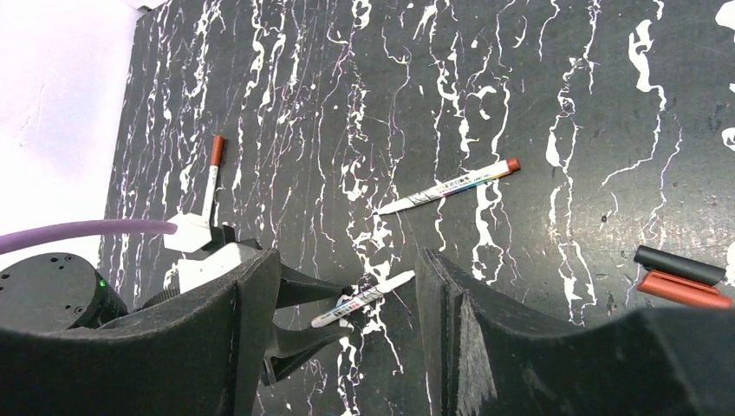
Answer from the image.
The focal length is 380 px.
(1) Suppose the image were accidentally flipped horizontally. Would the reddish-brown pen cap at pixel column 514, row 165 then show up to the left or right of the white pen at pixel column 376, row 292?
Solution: left
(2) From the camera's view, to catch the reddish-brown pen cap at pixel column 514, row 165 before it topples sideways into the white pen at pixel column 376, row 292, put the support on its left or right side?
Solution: left
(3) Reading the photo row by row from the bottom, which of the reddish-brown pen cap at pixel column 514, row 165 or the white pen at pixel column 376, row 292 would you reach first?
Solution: the white pen
